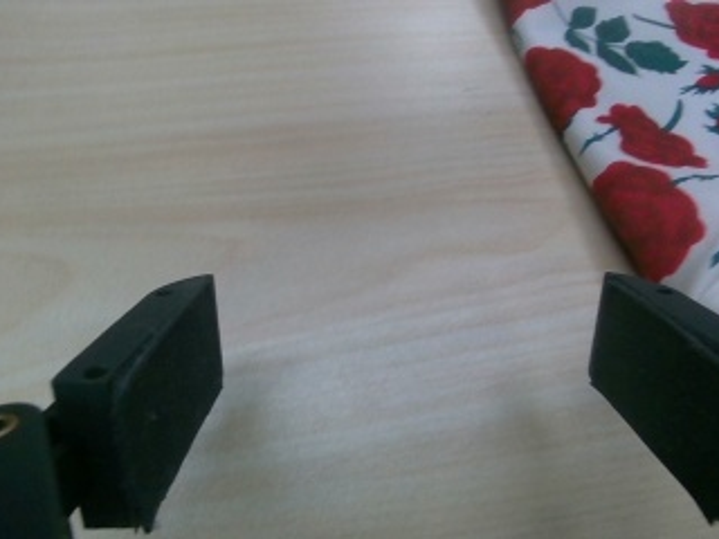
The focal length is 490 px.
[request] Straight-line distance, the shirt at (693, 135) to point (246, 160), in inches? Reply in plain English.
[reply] Roughly 5.4 inches.
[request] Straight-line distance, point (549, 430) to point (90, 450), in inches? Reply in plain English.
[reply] Roughly 3.7 inches.
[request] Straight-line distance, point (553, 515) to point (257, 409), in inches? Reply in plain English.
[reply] Roughly 2.7 inches.
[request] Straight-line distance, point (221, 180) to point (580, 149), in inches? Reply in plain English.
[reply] Roughly 4.1 inches.
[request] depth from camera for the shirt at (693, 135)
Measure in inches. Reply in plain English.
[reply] About 5.9 inches.
